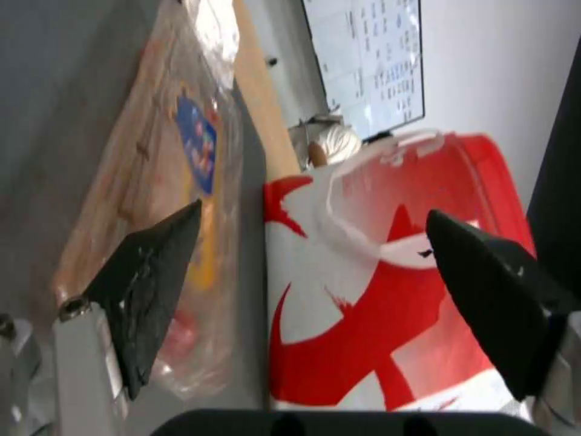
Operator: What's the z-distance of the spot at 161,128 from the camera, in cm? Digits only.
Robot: 22.4
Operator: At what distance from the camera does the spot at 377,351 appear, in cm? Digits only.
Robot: 28.0
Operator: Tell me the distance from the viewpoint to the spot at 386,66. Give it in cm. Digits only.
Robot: 278.2
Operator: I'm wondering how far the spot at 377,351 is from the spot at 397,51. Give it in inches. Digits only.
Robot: 112.4
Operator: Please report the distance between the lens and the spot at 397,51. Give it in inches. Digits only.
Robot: 105.6
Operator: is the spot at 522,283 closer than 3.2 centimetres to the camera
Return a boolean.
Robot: False
